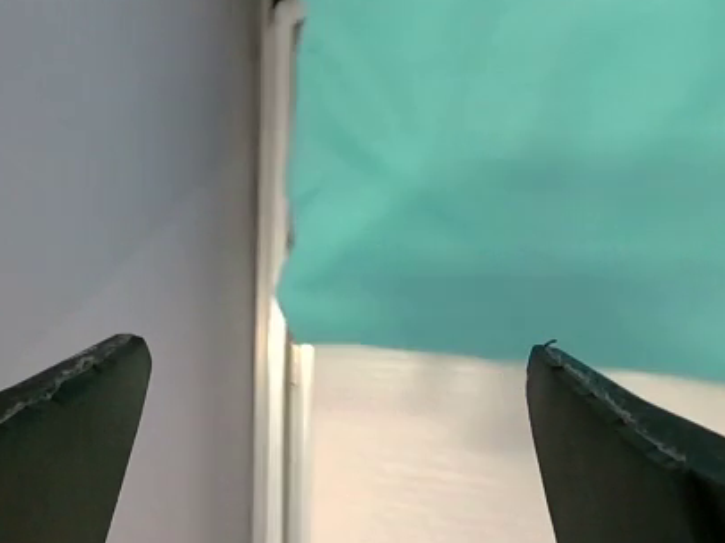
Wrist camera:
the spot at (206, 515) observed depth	35.5 centimeters
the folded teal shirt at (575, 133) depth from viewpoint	30.2 centimeters
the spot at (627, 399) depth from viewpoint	10.7 centimeters
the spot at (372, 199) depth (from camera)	32.1 centimeters
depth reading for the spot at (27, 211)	23.7 centimeters
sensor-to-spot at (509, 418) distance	32.2 centimeters
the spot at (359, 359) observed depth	34.2 centimeters
